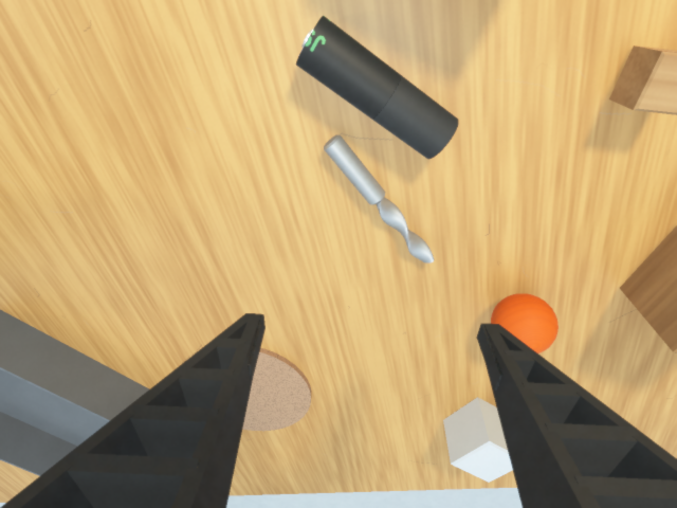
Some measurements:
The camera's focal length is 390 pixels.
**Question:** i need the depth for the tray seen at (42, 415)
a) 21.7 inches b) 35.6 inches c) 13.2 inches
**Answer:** c) 13.2 inches

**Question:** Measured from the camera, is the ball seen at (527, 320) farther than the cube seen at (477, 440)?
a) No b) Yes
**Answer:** a) No

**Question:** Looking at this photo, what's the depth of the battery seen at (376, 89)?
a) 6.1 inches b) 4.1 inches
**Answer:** a) 6.1 inches

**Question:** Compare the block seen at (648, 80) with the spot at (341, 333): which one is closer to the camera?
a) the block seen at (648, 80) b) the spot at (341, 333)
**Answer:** a) the block seen at (648, 80)

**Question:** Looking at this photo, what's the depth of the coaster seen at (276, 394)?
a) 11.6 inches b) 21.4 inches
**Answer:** a) 11.6 inches

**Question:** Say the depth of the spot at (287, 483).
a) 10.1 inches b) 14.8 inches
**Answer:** b) 14.8 inches

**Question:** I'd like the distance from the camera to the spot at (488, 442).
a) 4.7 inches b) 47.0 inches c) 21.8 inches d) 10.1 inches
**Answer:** d) 10.1 inches

